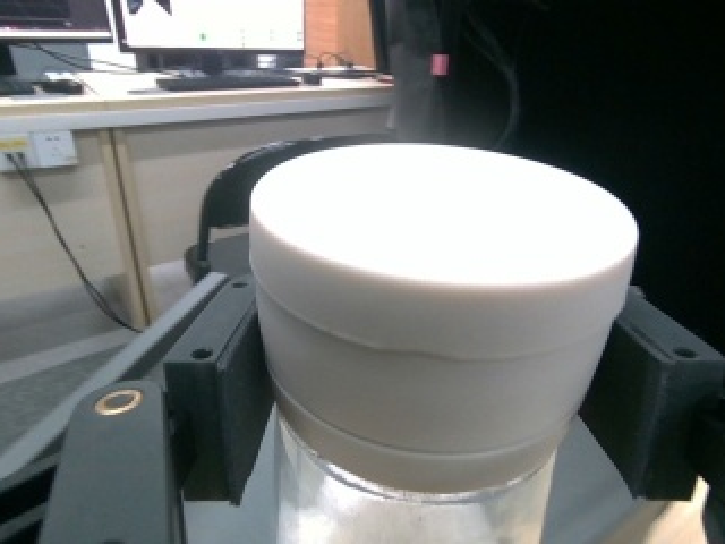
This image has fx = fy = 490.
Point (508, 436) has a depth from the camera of 0.068 meters.
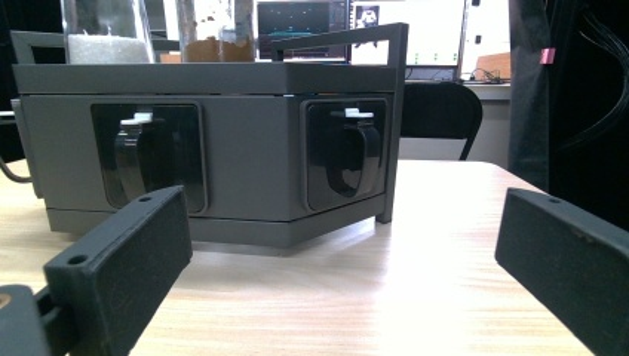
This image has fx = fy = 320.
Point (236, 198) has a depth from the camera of 0.140 meters.
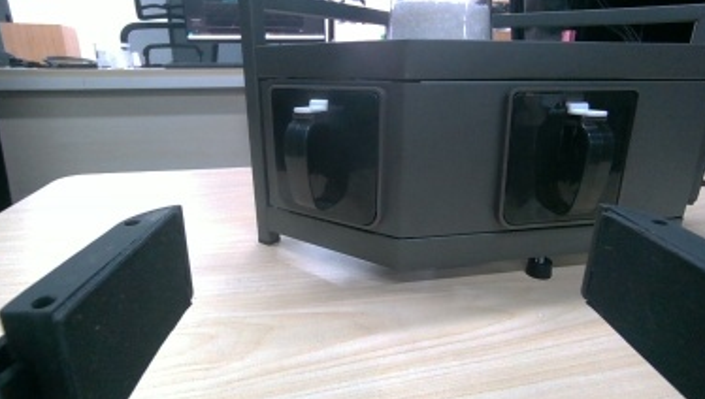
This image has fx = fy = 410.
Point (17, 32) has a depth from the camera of 2.982 meters.
